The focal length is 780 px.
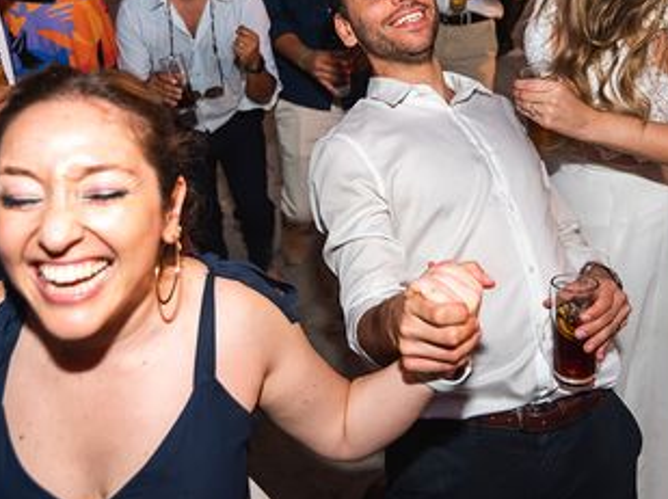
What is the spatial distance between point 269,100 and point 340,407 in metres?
2.37

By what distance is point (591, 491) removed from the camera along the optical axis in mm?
2155

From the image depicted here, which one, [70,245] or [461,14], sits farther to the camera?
[461,14]

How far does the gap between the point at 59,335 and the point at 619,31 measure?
5.43ft

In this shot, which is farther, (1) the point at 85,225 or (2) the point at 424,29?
(2) the point at 424,29

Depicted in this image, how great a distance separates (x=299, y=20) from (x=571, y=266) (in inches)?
93.7

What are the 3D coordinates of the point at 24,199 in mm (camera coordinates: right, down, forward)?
(-565, -92, 1407)

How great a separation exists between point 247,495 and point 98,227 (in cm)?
73

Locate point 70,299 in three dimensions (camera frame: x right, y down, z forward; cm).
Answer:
(-47, 9, 139)

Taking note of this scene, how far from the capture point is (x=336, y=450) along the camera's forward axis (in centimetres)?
177

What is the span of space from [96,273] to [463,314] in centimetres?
67

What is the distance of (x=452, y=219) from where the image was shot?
1997 millimetres

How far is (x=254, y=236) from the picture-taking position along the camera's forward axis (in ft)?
14.0

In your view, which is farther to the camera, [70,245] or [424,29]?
[424,29]

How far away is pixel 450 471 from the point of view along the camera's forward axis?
2081 millimetres

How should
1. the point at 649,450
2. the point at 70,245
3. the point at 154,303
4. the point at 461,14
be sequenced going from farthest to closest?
the point at 461,14 → the point at 649,450 → the point at 154,303 → the point at 70,245

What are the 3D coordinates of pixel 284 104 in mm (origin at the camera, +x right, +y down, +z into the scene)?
(-274, -795, 4192)

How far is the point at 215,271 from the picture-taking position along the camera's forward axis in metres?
1.74

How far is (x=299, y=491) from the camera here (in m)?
3.32

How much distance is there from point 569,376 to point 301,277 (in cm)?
280

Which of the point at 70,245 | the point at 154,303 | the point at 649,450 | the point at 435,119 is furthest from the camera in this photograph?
the point at 649,450

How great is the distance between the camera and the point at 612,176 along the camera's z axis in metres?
2.38

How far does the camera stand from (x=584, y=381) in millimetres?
1900
